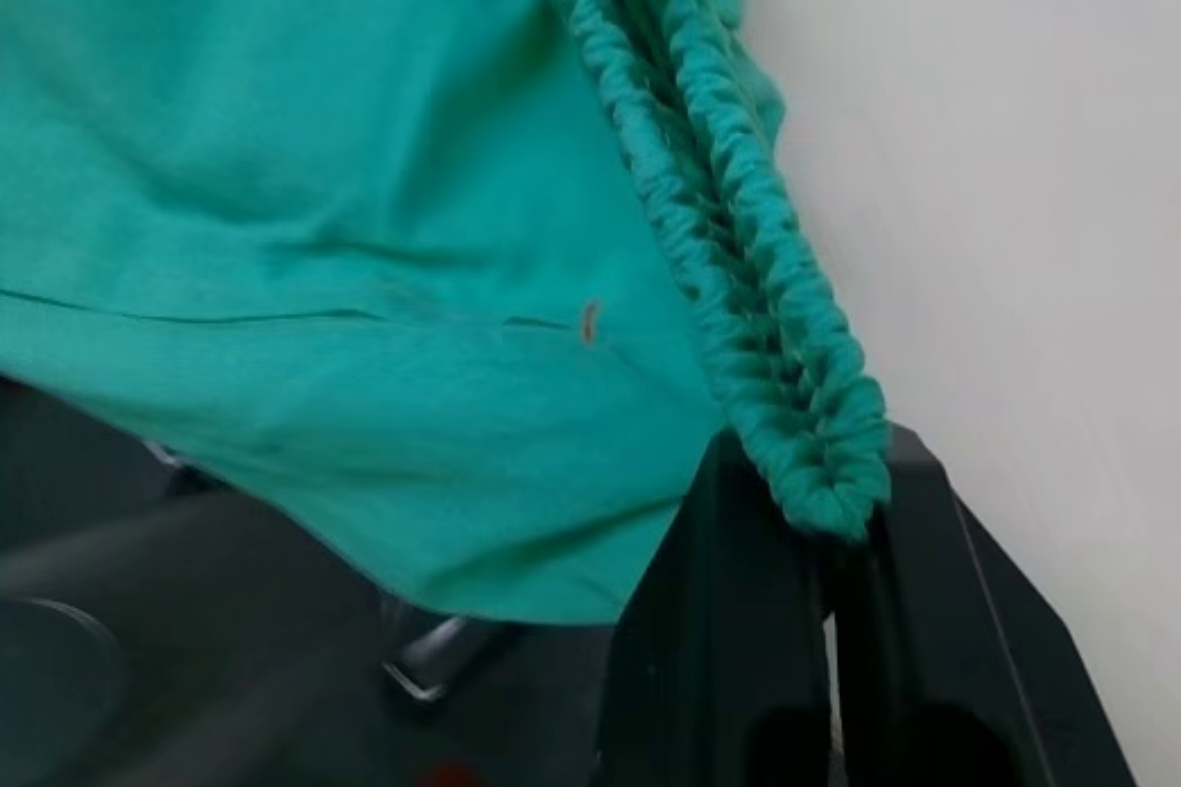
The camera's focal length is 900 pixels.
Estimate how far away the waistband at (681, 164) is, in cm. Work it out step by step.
Actual span ≈ 1.3 cm
Edge pixels: (635, 185), (763, 129)
Span in pixels = sqrt((763 - 635)^2 + (185 - 129)^2) = 140 px
Distance from the camera = focal length * actual span / span in pixels = 900 * 1.3 / 140 = 8.4 cm
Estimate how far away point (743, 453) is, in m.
0.074
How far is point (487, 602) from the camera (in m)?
0.117
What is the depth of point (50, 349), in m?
0.117
